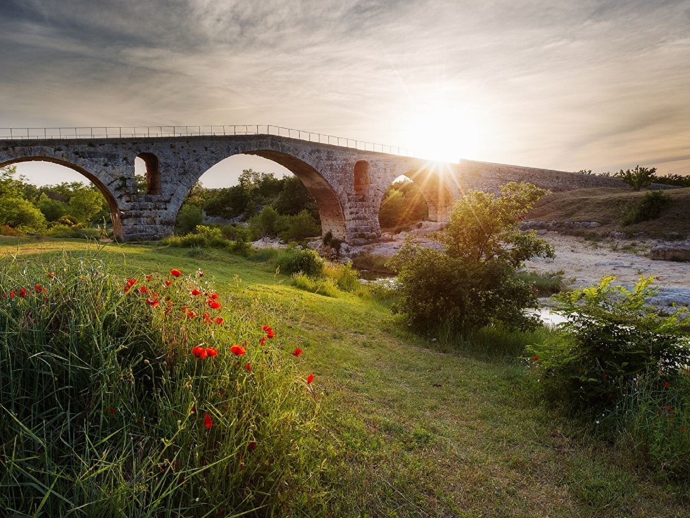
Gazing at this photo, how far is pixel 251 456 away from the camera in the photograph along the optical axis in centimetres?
278

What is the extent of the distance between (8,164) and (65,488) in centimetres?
2570

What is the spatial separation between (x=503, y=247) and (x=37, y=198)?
73.5 metres

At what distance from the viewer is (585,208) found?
107 ft

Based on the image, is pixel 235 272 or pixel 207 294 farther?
pixel 235 272

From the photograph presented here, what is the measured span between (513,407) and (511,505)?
6.99ft

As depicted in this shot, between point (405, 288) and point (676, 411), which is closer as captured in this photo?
point (676, 411)

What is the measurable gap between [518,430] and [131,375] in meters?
3.61

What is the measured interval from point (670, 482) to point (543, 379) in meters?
1.79

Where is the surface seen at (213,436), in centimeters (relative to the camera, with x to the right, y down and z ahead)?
(-77, 106, 278)

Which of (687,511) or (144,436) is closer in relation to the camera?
(144,436)

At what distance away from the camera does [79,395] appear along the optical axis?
8.91 ft

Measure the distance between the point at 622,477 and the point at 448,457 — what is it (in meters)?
1.45

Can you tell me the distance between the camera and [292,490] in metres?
2.74

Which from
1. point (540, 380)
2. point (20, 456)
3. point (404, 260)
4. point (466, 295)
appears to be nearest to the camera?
point (20, 456)

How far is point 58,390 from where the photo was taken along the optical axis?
256 centimetres

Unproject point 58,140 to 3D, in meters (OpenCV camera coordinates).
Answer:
(-13.91, -5.87, 23.31)

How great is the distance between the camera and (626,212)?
27536 millimetres

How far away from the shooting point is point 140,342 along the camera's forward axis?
122 inches

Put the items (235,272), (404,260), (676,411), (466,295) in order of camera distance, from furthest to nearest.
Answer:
(235,272) > (404,260) > (466,295) > (676,411)

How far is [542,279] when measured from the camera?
16910 millimetres

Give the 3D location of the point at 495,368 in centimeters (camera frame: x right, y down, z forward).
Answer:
(239, 170, 687)

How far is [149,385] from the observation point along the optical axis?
306 cm
